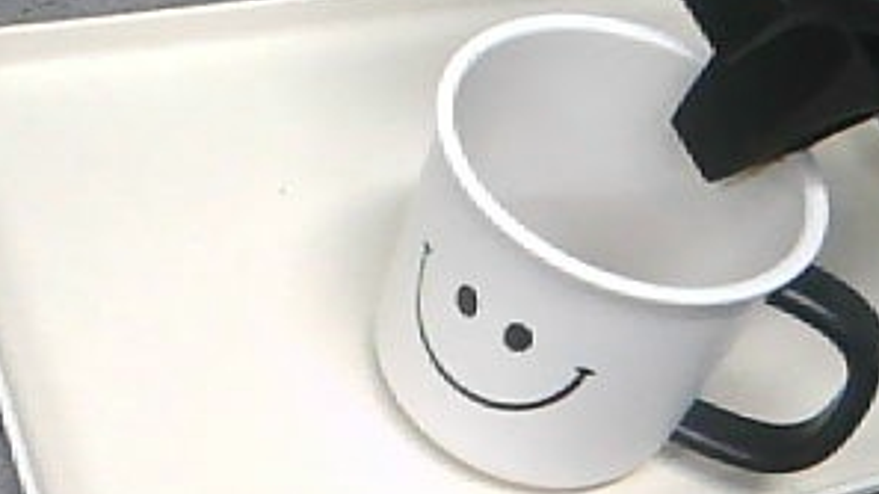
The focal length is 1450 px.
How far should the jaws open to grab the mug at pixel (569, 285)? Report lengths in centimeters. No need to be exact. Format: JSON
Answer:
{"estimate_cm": 10}
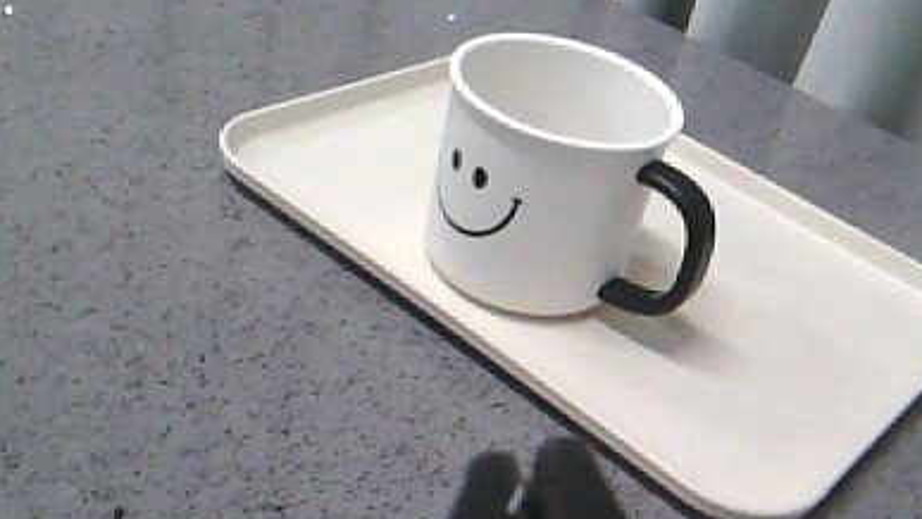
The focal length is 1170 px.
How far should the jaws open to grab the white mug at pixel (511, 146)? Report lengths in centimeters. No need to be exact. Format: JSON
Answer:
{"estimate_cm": 11}
